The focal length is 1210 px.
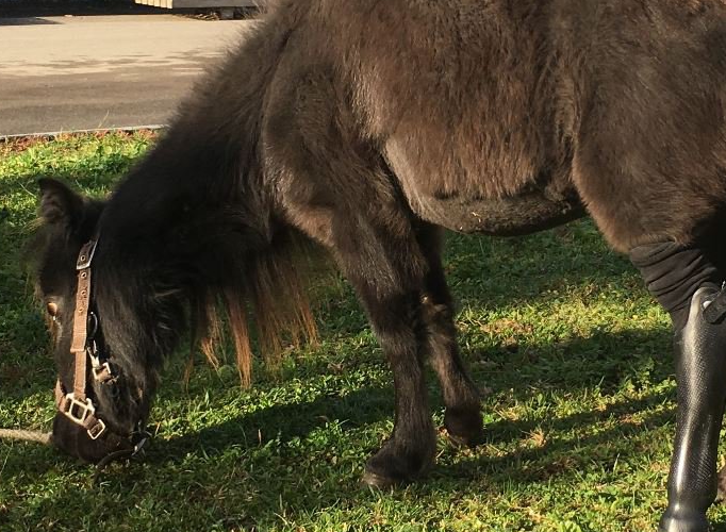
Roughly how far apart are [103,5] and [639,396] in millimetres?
12557

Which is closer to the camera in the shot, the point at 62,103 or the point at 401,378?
the point at 401,378

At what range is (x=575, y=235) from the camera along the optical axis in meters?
6.47

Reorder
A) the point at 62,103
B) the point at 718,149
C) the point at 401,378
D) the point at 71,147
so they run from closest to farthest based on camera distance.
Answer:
the point at 718,149, the point at 401,378, the point at 71,147, the point at 62,103

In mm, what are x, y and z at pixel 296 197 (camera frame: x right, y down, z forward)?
(-206, -213, 3759)

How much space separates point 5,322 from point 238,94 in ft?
6.46

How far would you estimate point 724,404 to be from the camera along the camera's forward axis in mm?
3438

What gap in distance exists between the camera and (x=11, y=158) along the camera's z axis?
744 cm

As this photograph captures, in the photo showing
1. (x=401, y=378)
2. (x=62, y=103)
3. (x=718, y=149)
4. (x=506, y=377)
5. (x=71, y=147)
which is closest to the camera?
(x=718, y=149)

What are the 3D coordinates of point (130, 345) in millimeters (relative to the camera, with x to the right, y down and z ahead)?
(-740, 252, 3882)

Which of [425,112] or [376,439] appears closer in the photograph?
[425,112]

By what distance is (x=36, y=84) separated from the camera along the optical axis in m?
9.79

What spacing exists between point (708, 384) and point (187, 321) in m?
1.71

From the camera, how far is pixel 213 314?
413 cm

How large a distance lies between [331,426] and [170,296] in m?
0.84

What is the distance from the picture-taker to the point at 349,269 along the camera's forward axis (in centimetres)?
378

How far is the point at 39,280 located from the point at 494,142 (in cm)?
159

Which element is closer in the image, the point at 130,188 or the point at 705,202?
the point at 705,202

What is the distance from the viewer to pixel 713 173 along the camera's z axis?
3.25 m

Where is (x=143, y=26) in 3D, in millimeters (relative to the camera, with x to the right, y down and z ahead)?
(-2488, -2717, 13670)

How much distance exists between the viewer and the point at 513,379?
480 cm

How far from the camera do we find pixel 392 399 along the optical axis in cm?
467

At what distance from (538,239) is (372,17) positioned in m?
3.03
